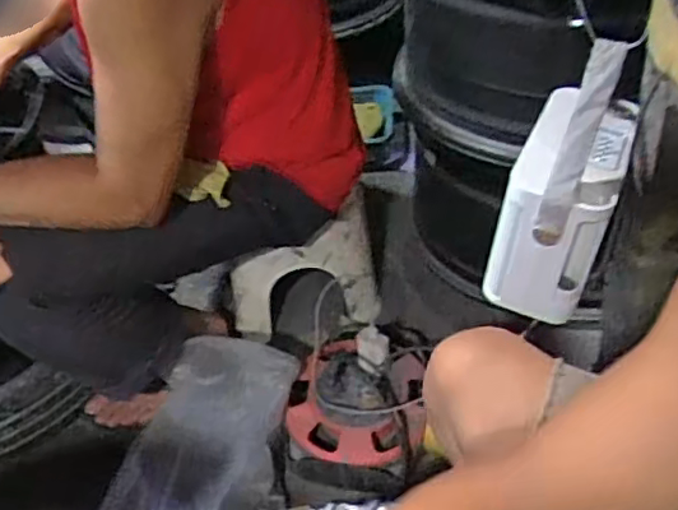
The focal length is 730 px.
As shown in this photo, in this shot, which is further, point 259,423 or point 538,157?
point 259,423

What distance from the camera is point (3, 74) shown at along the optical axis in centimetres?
94.3

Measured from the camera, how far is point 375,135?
4.836 ft

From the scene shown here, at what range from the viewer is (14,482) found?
102.0 centimetres

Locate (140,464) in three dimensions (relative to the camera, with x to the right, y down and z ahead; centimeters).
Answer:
(-26.0, 27.5, 95.2)

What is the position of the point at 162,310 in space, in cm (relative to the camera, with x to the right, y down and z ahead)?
(-22.7, 7.1, 93.2)

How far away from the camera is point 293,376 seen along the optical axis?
955mm

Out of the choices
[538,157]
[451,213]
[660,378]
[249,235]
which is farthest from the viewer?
[451,213]

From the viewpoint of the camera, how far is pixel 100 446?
1.066 m

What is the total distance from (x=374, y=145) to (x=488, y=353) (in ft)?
2.775

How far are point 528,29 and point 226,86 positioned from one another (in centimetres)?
37.6

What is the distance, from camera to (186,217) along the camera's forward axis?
83.6 centimetres

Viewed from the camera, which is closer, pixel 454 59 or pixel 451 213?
pixel 454 59

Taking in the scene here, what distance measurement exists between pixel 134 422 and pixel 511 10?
769 mm

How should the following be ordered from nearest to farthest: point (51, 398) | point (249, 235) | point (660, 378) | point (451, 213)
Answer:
1. point (660, 378)
2. point (249, 235)
3. point (51, 398)
4. point (451, 213)

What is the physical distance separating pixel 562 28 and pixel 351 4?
67.5cm

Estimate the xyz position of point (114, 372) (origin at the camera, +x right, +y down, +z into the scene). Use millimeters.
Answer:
(-284, 149, 916)

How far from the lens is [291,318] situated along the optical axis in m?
1.141

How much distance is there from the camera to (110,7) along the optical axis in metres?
0.637

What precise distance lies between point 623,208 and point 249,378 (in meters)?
0.518

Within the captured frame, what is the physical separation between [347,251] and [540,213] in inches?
18.24

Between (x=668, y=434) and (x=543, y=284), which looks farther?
(x=543, y=284)

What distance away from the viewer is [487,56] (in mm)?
914
